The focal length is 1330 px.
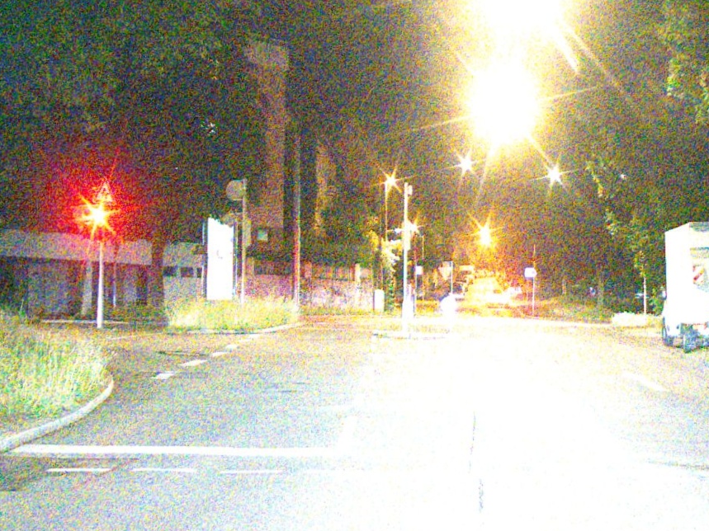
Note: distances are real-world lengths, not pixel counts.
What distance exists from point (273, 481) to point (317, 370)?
42.2 ft

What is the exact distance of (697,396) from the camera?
19.1m

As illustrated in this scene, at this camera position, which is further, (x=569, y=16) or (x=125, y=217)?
(x=125, y=217)

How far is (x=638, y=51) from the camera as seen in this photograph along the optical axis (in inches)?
1836

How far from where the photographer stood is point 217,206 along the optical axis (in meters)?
50.9

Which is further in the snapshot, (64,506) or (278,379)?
(278,379)

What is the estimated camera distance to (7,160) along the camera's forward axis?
1761 inches

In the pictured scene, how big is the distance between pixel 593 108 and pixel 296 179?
26970mm

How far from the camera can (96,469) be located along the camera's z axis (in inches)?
448

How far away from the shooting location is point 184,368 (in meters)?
23.7

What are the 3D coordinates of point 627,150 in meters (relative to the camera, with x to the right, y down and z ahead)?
(8.77, -3.53, 42.24)

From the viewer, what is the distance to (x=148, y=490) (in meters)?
10.2

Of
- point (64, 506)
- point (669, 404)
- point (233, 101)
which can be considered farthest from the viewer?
point (233, 101)

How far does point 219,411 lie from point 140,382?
4.48 meters

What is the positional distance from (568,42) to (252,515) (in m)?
36.9

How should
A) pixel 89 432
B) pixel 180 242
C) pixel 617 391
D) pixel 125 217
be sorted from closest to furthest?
pixel 89 432 → pixel 617 391 → pixel 125 217 → pixel 180 242

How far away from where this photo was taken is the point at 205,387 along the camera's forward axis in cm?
1989

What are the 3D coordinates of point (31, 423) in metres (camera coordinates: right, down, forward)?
(-3.24, 1.52, 13.98)

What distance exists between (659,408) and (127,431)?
695cm

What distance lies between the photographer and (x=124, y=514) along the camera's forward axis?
9.22 metres

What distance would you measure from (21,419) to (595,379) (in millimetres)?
11267

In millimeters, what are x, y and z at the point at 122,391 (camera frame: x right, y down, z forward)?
(-3199, 1668, 19067)

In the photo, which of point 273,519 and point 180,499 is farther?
point 180,499
